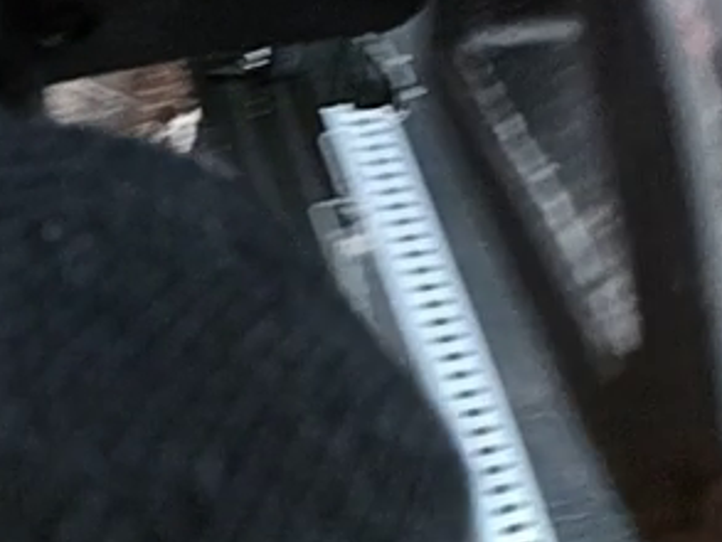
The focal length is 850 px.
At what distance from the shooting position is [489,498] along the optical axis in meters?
0.42

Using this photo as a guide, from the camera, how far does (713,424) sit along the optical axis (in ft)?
0.15

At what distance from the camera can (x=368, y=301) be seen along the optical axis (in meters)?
0.45

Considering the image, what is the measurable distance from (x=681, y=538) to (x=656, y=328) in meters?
0.01

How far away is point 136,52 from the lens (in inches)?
3.97

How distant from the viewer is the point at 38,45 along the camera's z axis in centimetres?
9.4

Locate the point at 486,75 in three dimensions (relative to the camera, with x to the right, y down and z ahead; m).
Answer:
(0.014, -0.021, 0.089)

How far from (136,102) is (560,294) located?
0.44m

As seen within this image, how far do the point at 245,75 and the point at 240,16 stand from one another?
1.392 feet

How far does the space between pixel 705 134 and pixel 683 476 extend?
21 millimetres

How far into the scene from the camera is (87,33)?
0.312 feet

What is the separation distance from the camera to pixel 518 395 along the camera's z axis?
0.46 meters

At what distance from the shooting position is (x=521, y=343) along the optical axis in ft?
1.57

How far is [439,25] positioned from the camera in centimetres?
9.2

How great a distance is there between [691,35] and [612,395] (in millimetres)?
26

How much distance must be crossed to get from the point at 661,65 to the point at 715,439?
22mm

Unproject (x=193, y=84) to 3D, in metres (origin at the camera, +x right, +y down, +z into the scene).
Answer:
(-0.100, -0.111, 0.492)

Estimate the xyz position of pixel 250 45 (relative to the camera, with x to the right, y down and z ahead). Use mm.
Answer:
(-14, -29, 105)
